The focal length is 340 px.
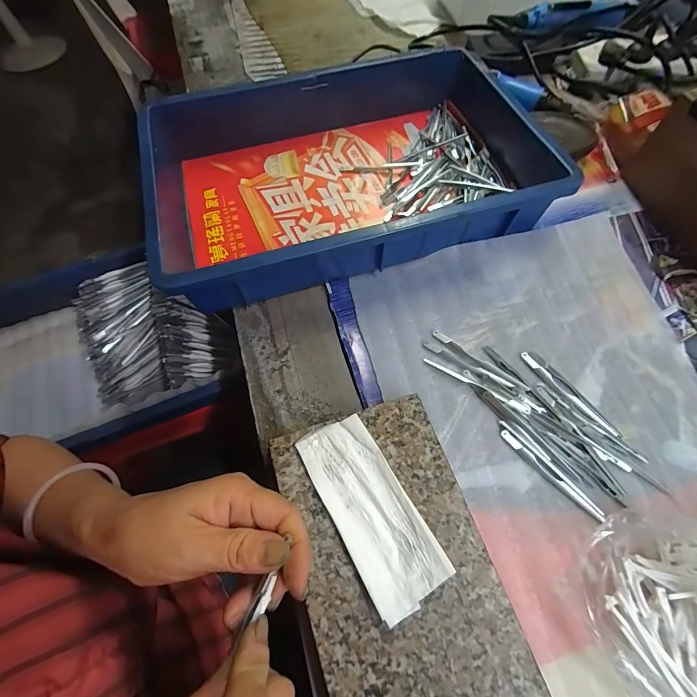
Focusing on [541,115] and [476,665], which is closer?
[476,665]

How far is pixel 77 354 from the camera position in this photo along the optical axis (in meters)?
0.55

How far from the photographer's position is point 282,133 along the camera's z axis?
480 mm

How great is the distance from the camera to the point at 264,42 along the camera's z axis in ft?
2.10

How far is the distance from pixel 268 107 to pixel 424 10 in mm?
438

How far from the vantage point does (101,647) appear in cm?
21.1

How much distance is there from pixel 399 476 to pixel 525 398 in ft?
0.47

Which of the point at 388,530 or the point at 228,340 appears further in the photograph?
the point at 228,340

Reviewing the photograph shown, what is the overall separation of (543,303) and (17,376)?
0.76 metres

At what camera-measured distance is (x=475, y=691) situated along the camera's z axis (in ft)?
0.70

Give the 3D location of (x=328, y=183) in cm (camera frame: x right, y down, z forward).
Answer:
(-2.6, -21.7, 45.1)

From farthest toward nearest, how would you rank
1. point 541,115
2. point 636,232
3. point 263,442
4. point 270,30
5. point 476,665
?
point 270,30 > point 541,115 > point 636,232 > point 263,442 > point 476,665

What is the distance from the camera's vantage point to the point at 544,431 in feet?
1.00

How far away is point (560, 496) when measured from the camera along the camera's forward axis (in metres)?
0.29

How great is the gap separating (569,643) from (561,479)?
0.11 meters

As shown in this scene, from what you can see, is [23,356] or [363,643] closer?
[363,643]

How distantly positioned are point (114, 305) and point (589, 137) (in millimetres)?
718

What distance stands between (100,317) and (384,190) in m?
0.47

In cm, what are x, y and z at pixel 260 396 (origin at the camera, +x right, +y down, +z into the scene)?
(-8.5, 4.6, 33.2)

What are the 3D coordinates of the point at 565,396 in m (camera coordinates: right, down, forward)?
(0.203, 0.045, 0.321)

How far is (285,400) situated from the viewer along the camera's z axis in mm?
331

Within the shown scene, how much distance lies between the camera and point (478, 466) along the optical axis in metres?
0.30

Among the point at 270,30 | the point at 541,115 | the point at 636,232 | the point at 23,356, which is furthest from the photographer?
the point at 270,30
